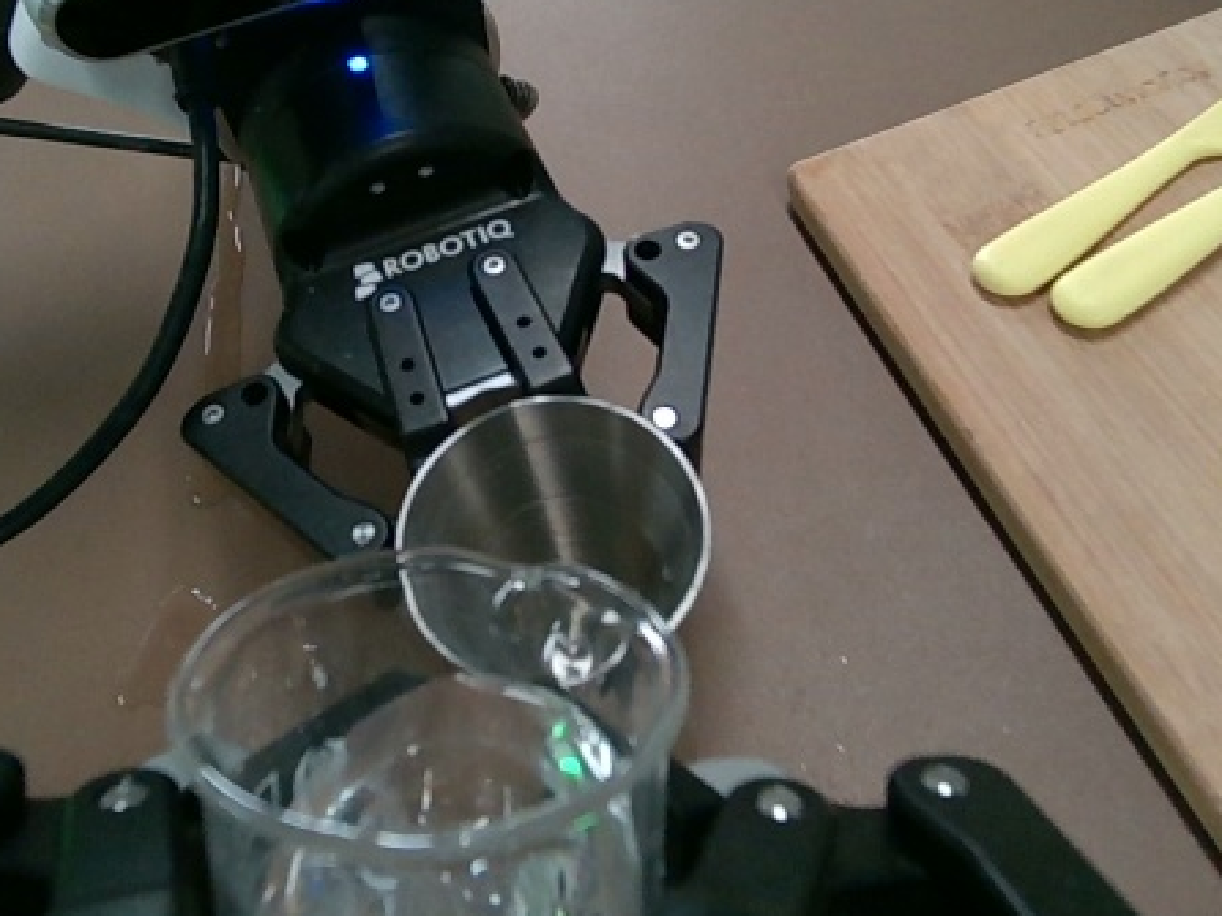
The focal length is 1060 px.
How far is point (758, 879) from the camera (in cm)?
9.7
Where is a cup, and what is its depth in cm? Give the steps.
Position in the image: (561, 512)
Opposite edges: (433, 455), (709, 535)
Size in the image = sqrt((709 - 433)^2 + (535 - 455)^2) = 287 px
Real size ≈ 4.9 cm
Depth = focal length * real size / size in the image = 1060 * 4.9 / 287 = 18.1 cm
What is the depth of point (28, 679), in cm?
33.9
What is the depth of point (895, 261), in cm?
34.8
